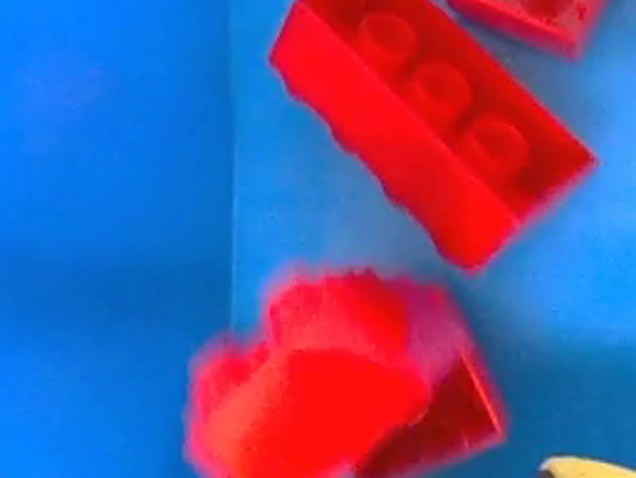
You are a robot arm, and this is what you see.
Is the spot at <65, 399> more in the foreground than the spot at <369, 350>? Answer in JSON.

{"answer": false}

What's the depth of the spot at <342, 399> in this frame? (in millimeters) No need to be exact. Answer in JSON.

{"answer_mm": 136}

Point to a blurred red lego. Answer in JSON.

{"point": [325, 397]}

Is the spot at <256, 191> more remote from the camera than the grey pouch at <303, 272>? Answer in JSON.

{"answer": null}

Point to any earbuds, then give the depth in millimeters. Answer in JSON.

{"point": null, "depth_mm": null}

